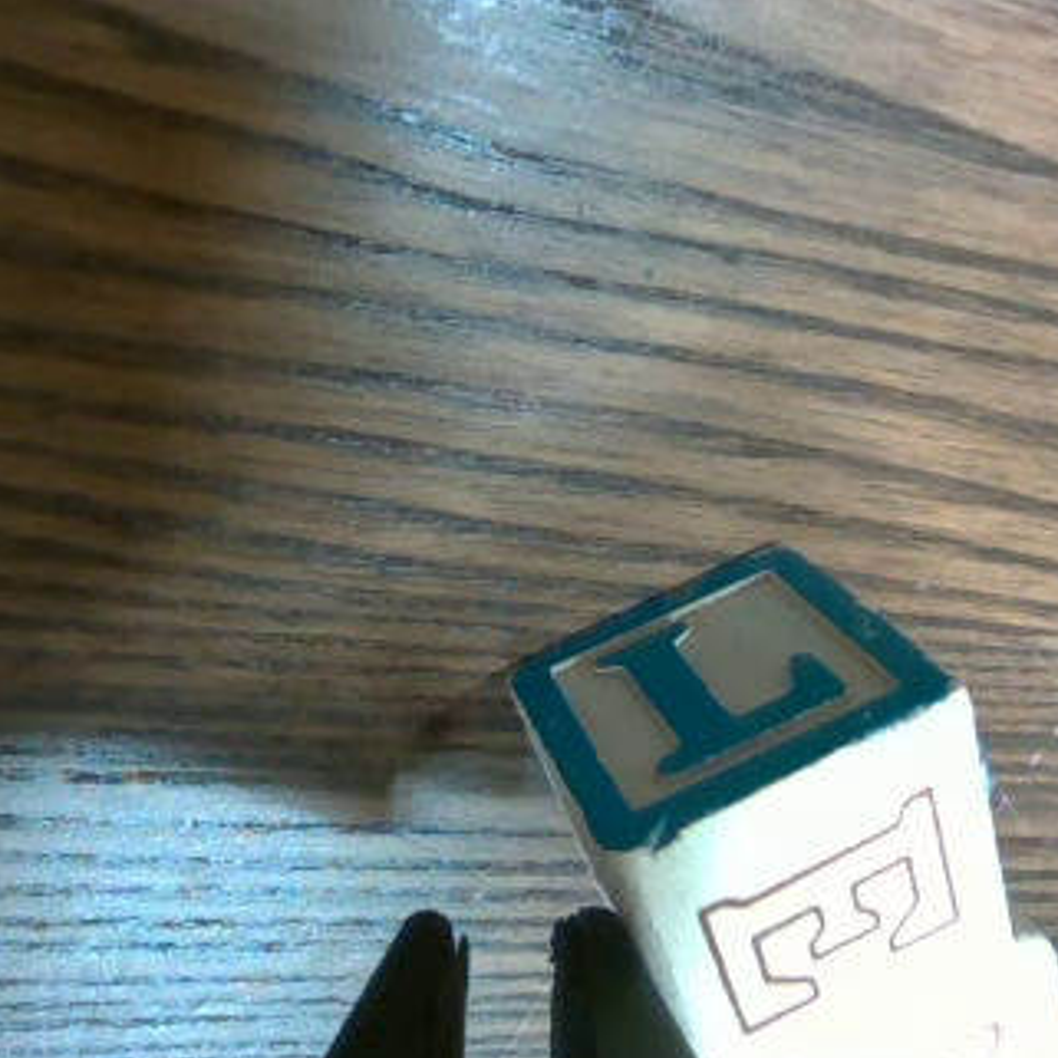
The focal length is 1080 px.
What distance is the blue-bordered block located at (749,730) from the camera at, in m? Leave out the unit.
0.082
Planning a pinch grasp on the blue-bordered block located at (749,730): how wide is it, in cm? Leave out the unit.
3.0
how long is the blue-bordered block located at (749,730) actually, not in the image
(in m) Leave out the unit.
0.042
